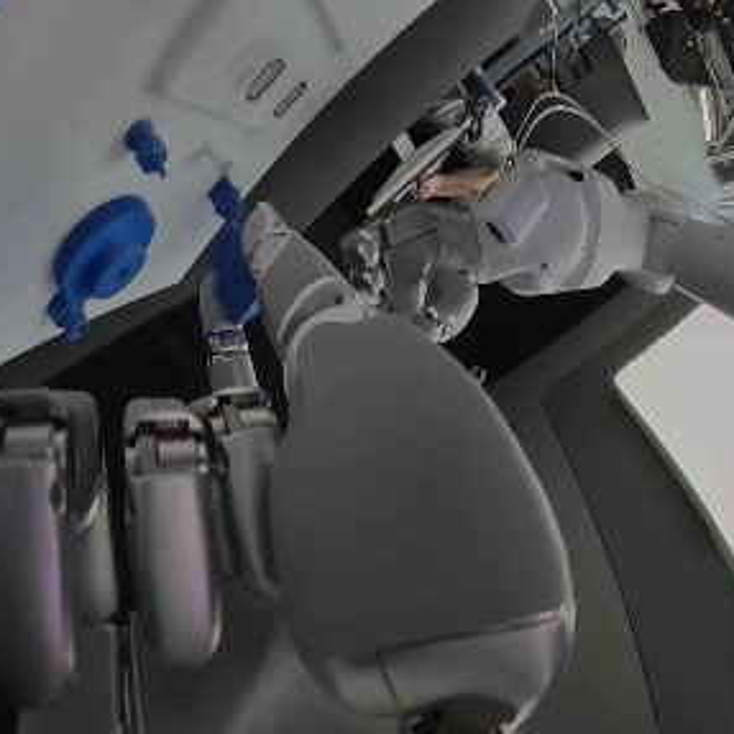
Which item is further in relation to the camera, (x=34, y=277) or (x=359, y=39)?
(x=359, y=39)

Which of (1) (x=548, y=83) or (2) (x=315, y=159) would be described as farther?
(1) (x=548, y=83)

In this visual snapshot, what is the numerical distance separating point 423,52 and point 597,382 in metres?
2.64

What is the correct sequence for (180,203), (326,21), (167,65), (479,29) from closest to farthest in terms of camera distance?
(167,65), (326,21), (180,203), (479,29)

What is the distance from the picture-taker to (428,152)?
1.39m

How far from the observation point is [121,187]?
0.13 meters

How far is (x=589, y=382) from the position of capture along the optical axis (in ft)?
7.80

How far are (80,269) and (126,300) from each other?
0.406 feet

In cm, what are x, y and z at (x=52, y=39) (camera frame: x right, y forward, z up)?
(-7.6, 4.8, 6.9)

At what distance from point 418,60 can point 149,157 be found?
0.30m

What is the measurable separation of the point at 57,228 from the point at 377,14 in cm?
19.3

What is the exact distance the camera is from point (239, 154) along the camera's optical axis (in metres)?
0.20

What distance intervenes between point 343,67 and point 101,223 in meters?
0.17

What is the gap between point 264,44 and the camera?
4.69 inches

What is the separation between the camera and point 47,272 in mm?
119

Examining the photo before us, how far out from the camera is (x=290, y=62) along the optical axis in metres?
0.14

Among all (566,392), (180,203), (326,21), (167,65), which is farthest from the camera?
(566,392)

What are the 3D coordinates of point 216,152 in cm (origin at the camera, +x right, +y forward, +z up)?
(-8.5, 17.5, 10.3)

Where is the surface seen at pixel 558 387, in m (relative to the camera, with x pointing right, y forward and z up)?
(1.541, 2.578, -0.128)

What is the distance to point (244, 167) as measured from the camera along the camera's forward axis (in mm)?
222

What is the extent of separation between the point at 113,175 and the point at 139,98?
0.04 meters

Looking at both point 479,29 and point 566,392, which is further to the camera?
point 566,392

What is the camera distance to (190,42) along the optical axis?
9.0cm
